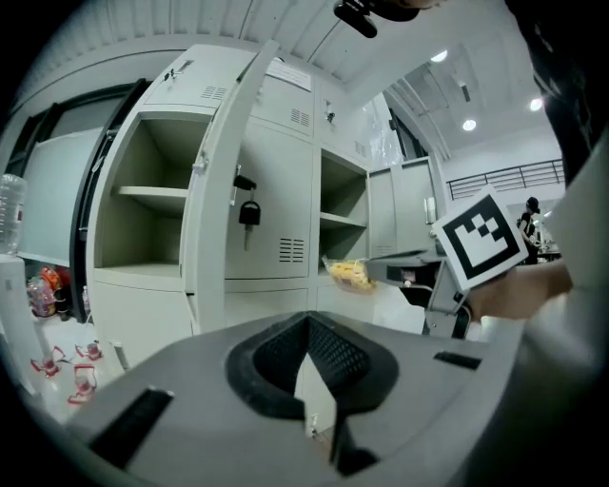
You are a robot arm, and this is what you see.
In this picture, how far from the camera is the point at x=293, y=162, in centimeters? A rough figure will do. 38 cm, roughly.
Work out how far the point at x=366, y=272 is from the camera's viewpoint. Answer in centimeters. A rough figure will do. Close to 21 cm.
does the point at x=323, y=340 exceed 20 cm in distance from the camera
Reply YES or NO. NO
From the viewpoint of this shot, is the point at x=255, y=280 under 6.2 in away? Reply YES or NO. NO
